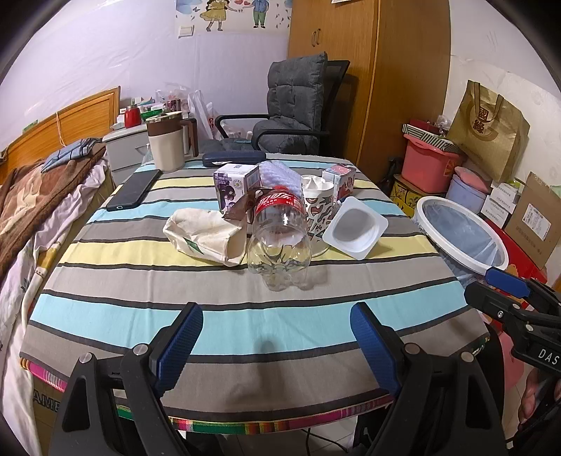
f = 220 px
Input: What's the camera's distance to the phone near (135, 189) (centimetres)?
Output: about 34.8 centimetres
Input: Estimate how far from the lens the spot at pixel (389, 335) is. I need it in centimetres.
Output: about 7.9 centimetres
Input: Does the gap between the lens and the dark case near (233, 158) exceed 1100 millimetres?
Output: nope
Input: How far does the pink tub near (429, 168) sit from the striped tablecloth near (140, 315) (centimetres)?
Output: about 97.3 centimetres
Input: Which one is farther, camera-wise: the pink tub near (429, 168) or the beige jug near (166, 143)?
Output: the pink tub
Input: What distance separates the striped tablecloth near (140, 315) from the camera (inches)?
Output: about 6.6 inches
